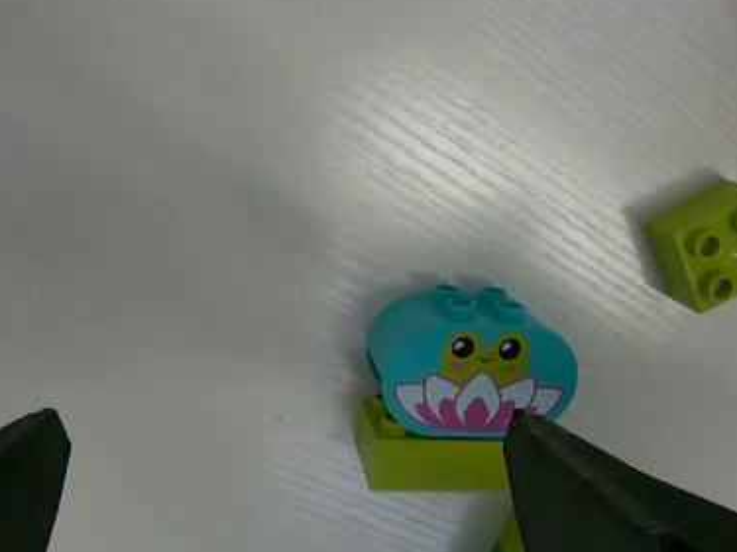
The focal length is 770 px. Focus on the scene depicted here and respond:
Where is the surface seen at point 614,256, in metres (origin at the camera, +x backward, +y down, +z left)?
(-0.272, -0.006, -0.084)

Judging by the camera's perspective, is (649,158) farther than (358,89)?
Yes

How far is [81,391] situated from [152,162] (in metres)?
0.08

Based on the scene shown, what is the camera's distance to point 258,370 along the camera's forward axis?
26.2 cm

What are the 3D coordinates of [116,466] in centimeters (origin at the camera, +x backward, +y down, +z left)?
(-26.3, 6.7, 8.9)

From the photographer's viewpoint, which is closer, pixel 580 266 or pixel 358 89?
pixel 358 89

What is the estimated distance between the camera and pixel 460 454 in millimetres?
249

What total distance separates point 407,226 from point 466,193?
0.02m

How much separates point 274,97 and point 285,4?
0.087 ft

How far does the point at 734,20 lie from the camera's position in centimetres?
25.7

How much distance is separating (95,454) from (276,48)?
0.15m

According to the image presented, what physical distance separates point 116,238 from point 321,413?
0.09m

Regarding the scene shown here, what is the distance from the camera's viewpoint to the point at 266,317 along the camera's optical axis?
0.26 metres

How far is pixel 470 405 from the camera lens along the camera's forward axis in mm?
245

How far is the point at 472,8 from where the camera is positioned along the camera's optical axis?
242 millimetres

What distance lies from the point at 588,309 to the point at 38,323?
18.8cm

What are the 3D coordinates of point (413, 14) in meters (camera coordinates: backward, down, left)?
(-0.240, -0.078, -0.013)

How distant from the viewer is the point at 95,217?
0.784 ft

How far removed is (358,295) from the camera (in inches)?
10.26

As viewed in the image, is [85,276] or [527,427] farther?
[85,276]

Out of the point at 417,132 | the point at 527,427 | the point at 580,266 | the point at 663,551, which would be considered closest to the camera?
the point at 663,551

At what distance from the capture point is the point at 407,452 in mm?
246

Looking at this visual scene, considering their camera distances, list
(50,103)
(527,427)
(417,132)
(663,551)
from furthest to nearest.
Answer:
(417,132), (50,103), (527,427), (663,551)
